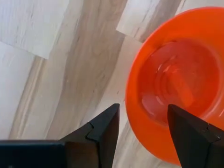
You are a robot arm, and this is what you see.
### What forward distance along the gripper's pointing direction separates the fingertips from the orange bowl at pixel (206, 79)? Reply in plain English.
In the gripper's forward direction, the gap from the tips to the orange bowl at pixel (206, 79) measures 2.2 in.

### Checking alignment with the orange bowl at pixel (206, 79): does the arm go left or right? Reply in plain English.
Relative to my fingers, the orange bowl at pixel (206, 79) is on my right.

